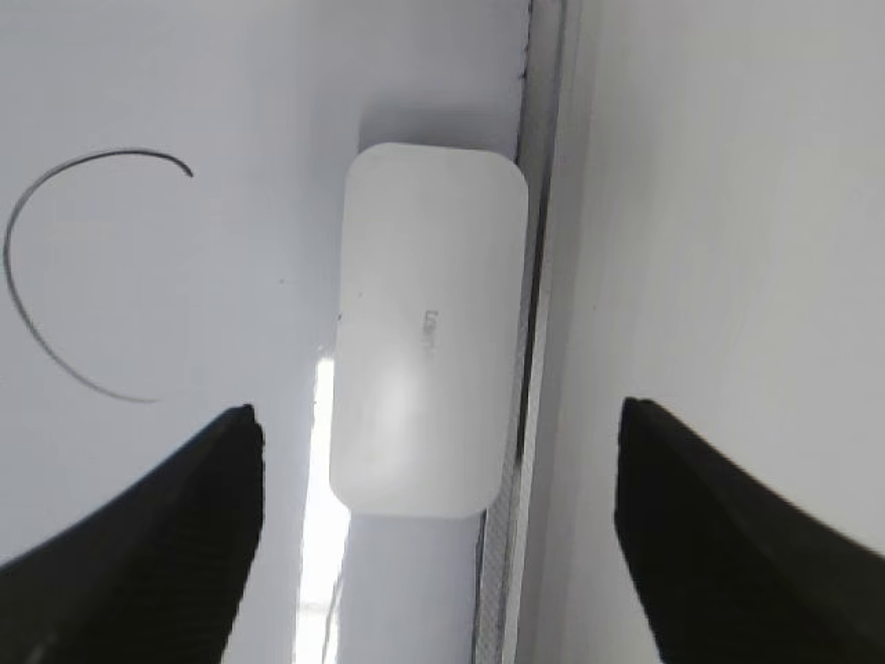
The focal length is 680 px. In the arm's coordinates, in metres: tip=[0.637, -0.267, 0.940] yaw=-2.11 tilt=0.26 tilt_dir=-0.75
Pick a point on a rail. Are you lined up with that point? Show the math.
Rail: pixel (539, 208)
Going straight down, the gripper lands at: (411, 315)
Offset right in the picture ~ 0.047 m
Offset up in the picture ~ 0.039 m
Picture right, in the arm's axes = (cos(yaw), sin(yaw)) = (cos(-2.11), sin(-2.11)) = (-0.513, -0.858)
Picture up, in the arm's axes = (-sin(yaw), cos(yaw)) = (0.858, -0.513)
Move = offset right * picture right + offset up * picture up = 0.047 * (-0.513, -0.858) + 0.039 * (0.858, -0.513) = (0.009, -0.060) m
Target = tip + move = (0.637, -0.267) + (0.009, -0.060) = (0.646, -0.327) m
Distance to move = sqrt(0.009**2 + (-0.060)**2) = 0.061 m
Lined up (within 0.02 m)? 0.061 >= 0.02, so no
